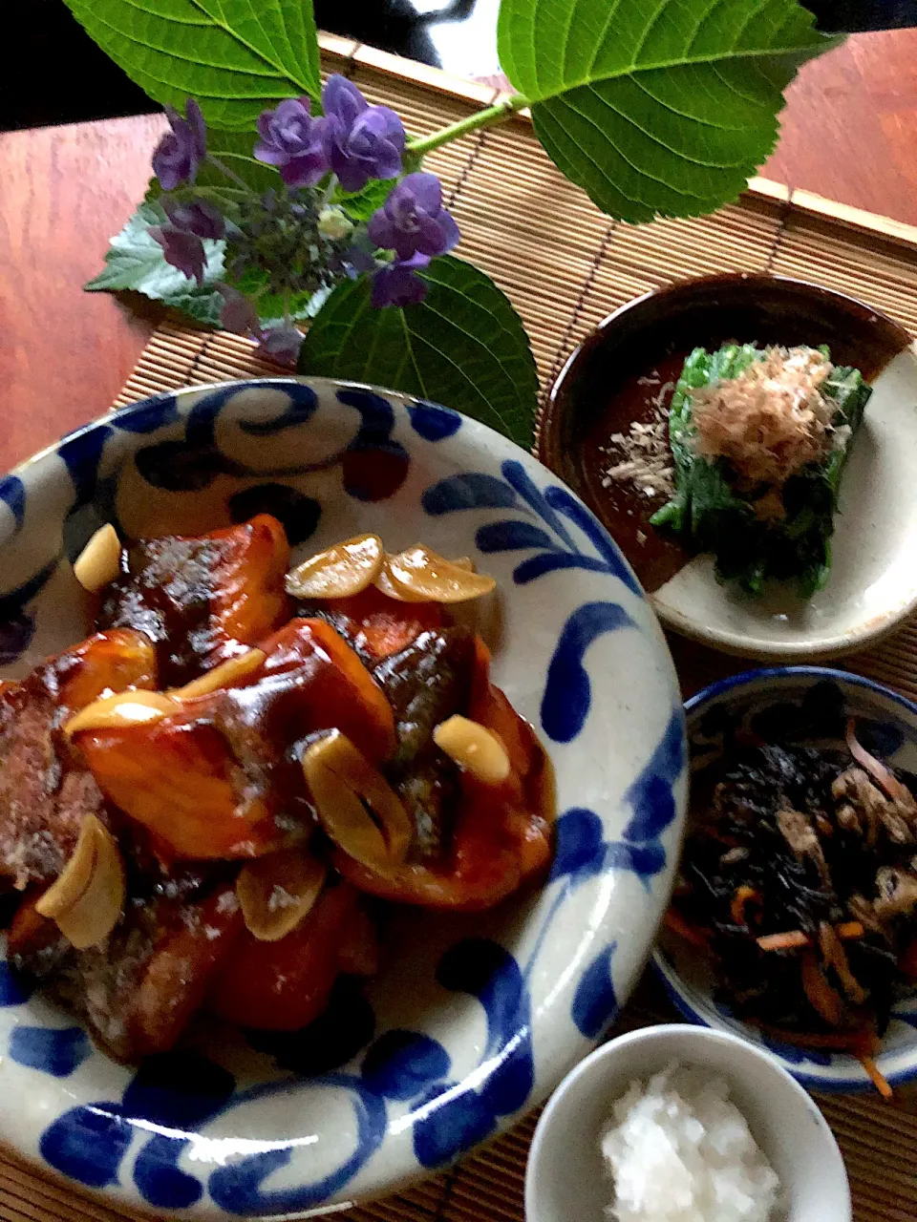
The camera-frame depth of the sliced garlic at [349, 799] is 26 cm.
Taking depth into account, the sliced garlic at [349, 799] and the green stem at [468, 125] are 18 cm apart.
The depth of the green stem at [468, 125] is 35 cm.
